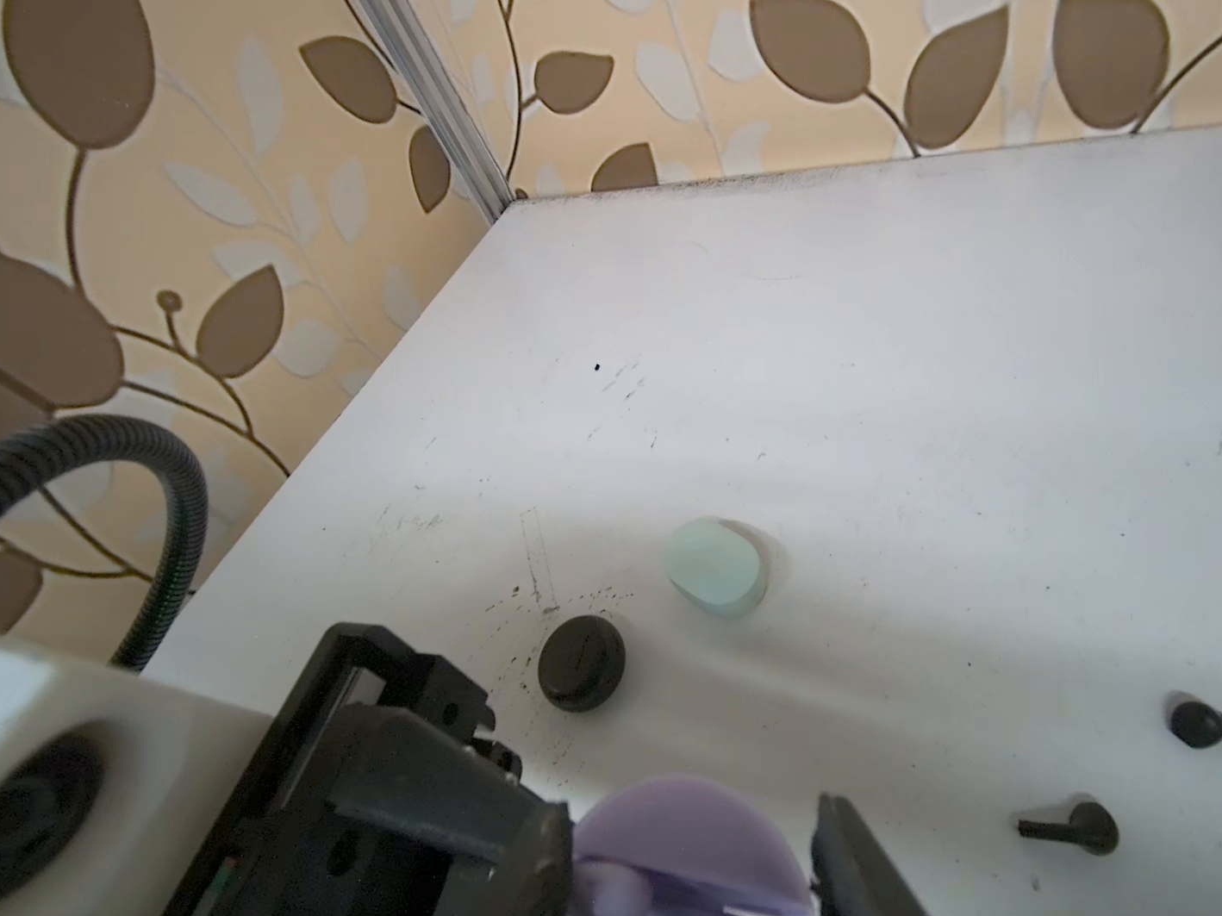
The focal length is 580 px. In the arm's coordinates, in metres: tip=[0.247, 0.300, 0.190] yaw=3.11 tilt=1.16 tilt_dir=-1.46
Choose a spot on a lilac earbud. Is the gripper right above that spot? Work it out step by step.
Lilac earbud: at (611, 902)
Where the gripper would land: (704, 844)
Gap right in the picture ≈ -0.016 m
Gap up in the picture ≈ -0.008 m
Picture right, in the arm's axes = (cos(yaw), sin(yaw)) = (cos(3.11), sin(3.11)) = (-1.000, 0.032)
Picture up, in the arm's axes = (-sin(yaw), cos(yaw)) = (-0.032, -1.000)
Move = gap right × picture right + gap up × picture up = -0.016 × (-1.000, 0.032) + (-0.008) × (-0.032, -1.000) = (0.016, 0.007) m
New position = tip + move = (0.247, 0.300) + (0.016, 0.007) = (0.263, 0.307) m
Length of the move = √(0.016² + 0.007²) = 0.017 m
Lined up (within 0.02 m)? 0.017 < 0.02, so yes
